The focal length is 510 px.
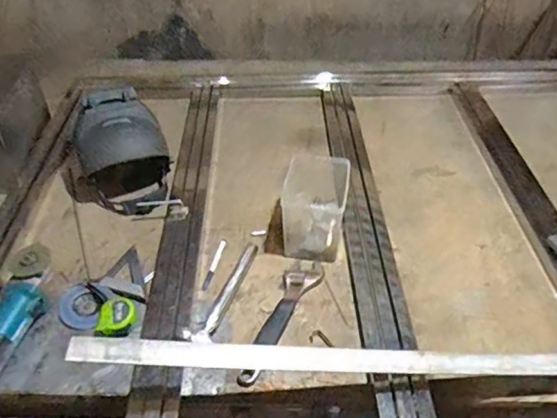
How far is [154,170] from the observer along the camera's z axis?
1222 mm

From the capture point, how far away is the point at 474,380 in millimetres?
828

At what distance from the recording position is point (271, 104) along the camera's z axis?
4.994 ft

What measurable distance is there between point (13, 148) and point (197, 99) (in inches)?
20.64

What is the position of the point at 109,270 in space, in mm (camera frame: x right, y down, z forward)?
(-341, 123, 1021)

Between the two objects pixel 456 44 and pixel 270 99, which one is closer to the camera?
pixel 270 99

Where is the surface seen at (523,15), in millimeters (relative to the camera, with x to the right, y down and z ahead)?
(1059, -837, 2193)

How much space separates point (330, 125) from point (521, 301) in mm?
705

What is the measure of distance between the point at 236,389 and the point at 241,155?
66.3 centimetres

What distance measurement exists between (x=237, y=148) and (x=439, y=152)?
54.2cm

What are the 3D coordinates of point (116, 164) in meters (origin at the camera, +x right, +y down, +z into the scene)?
(-0.386, -0.105, 1.214)

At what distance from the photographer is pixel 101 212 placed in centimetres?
116.5

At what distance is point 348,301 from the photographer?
98.1 centimetres

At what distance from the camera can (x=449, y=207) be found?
3.875 ft

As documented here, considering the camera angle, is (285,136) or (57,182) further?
(285,136)

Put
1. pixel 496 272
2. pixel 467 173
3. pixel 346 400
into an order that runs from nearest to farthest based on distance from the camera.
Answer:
1. pixel 346 400
2. pixel 496 272
3. pixel 467 173

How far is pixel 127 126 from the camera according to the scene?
117.7cm

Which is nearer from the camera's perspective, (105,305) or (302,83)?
(105,305)

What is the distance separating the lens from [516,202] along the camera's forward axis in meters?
1.176

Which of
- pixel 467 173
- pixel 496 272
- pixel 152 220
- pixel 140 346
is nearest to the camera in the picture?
pixel 140 346

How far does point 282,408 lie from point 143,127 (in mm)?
704

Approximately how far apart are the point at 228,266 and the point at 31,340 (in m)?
0.381

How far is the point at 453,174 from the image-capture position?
128.0cm
